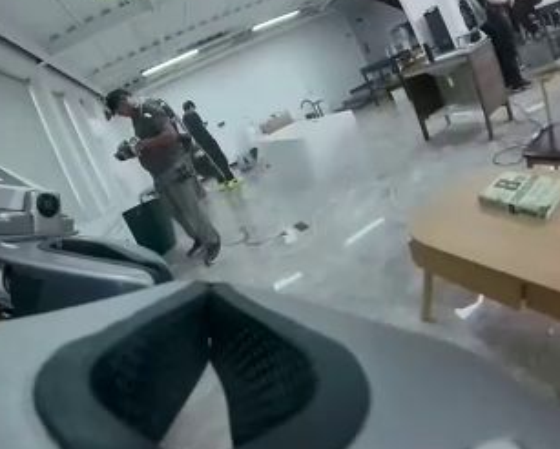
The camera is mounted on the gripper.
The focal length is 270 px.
### In terms of distance from the camera, does the spot at pixel (x=19, y=52) exceed the spot at pixel (x=59, y=75)?
A) Yes
B) No
B) No

### In terms of distance from the camera, does the spot at pixel (x=230, y=267) exceed the spot at pixel (x=380, y=281)?
A) No
B) Yes
B) Yes

### In terms of distance from the camera, does the spot at pixel (x=422, y=227) exceed the spot at pixel (x=239, y=103)?
A) No
B) Yes
A) No

### what depth is the spot at pixel (x=427, y=103) at
A) 6.0 ft
B) 8.6 ft
B) 8.6 ft

### Give an estimate of the distance between the spot at pixel (x=422, y=227) and the spot at pixel (x=239, y=103).
A) 21.7 ft
B) 14.1 ft
B) 14.1 ft

